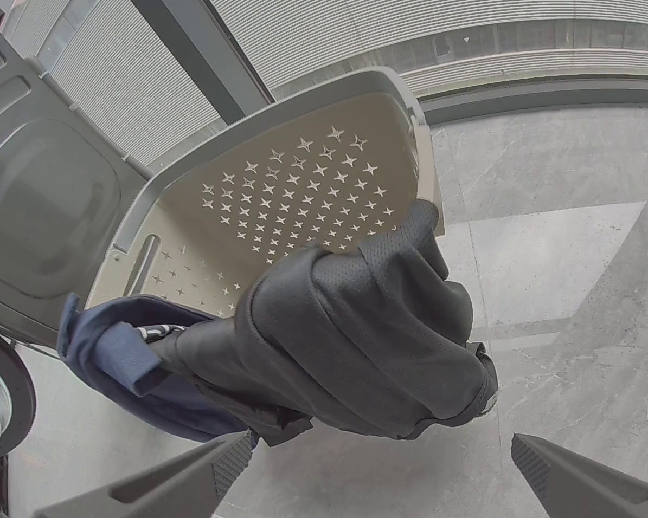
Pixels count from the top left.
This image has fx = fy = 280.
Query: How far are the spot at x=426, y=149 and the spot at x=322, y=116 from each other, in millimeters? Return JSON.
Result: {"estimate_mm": 192}
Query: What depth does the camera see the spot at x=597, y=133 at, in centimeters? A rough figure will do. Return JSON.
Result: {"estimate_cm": 47}
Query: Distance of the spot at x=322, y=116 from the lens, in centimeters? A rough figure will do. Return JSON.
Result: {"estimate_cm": 30}
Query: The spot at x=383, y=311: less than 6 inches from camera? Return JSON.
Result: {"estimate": true}
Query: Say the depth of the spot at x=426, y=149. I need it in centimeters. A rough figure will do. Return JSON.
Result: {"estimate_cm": 15}
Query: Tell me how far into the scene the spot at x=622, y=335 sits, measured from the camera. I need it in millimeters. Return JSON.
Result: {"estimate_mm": 267}
